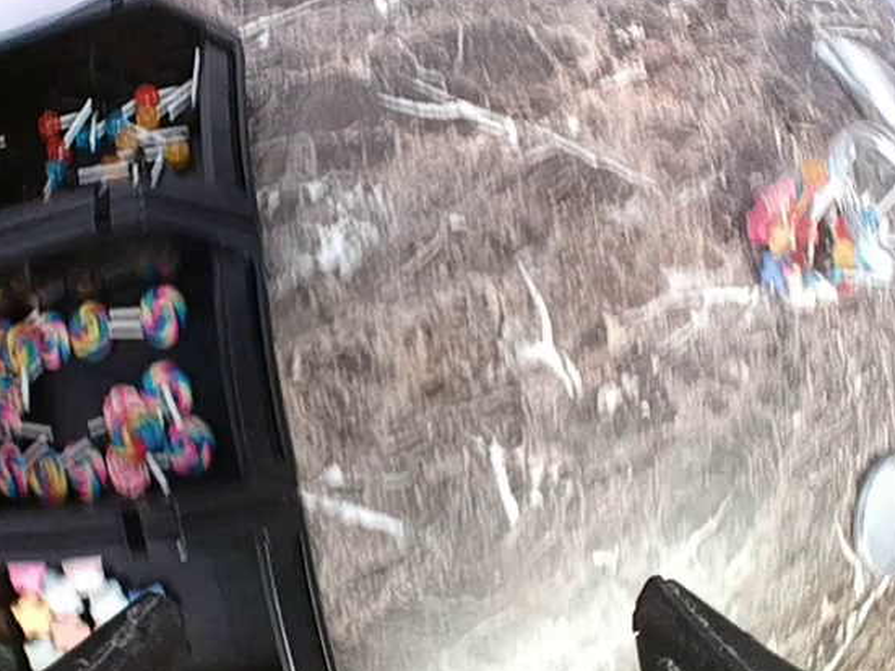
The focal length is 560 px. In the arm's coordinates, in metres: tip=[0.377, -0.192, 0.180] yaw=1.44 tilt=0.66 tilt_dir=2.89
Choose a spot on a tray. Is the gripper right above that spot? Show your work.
Tray: pixel (259, 361)
Where the gripper would land: (377, 526)
Offset right in the picture ≈ -0.051 m
Offset up in the picture ≈ 0.073 m
Picture right, in the arm's axes = (cos(yaw), sin(yaw)) = (cos(1.44), sin(1.44)) = (0.130, 0.991)
Picture up, in the arm's axes = (-sin(yaw), cos(yaw)) = (-0.991, 0.130)
Move = offset right × picture right + offset up × picture up = -0.051 × (0.130, 0.991) + 0.073 × (-0.991, 0.130) = (-0.079, -0.041) m
Goal = tip + move = (0.377, -0.192) + (-0.079, -0.041) = (0.298, -0.233) m
Length of the move = √((-0.079)² + (-0.041)²) = 0.089 m
Lined up (within 0.02 m)? 0.089 ≥ 0.02, so no
